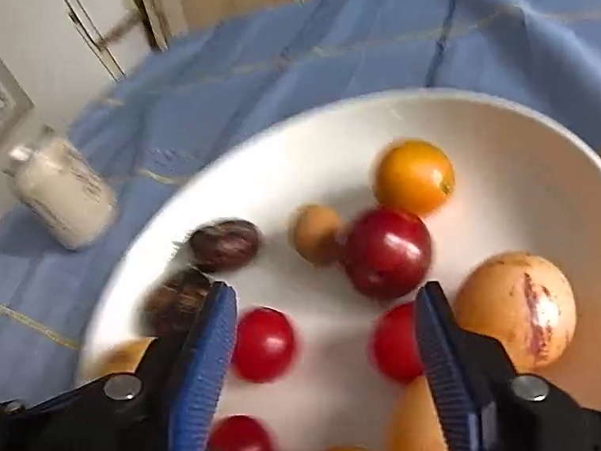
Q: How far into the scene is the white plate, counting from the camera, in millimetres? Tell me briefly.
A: The camera is 200 millimetres from the white plate.
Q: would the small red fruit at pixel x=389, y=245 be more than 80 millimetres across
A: No.
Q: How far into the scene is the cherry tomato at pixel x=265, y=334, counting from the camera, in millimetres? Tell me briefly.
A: It's about 188 millimetres away.
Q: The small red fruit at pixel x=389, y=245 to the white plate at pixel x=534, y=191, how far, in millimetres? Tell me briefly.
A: Roughly 72 millimetres.
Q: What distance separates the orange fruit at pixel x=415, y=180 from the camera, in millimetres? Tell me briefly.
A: Looks like 211 millimetres.
